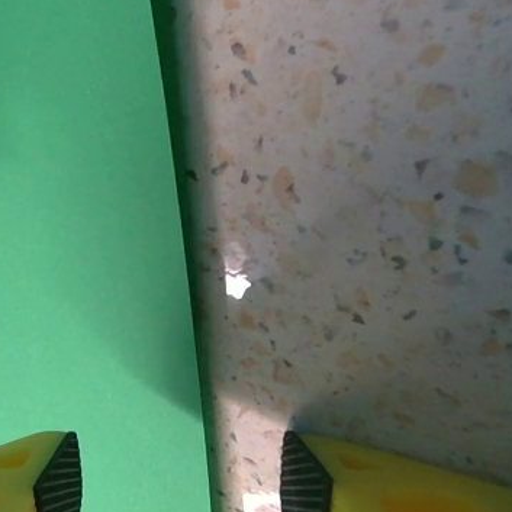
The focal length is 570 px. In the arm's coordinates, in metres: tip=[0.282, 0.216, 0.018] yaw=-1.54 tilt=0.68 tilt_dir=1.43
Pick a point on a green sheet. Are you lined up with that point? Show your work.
Green sheet: at (5, 2)
Where the gripper would land if it went straight down: (222, 423)
Gap right in the image: about -0.046 m
Gap up in the image: about 0.071 m
Image right, in the arm's axes = (cos(yaw), sin(yaw)) = (cos(-1.54), sin(-1.54)) = (0.031, -1.000)
Image up, in the arm's axes = (-sin(yaw), cos(yaw)) = (1.000, 0.031)
Move = gap right * image right + gap up * image up = -0.046 * (0.031, -1.000) + 0.071 * (1.000, 0.031) = (0.070, 0.048) m
Target = tip + move = (0.282, 0.216) + (0.070, 0.048) = (0.352, 0.264) m
Length of the move = sqrt(0.070^2 + 0.048^2) = 0.085 m
Lined up (within 0.02 m)? 0.085 >= 0.02, so no
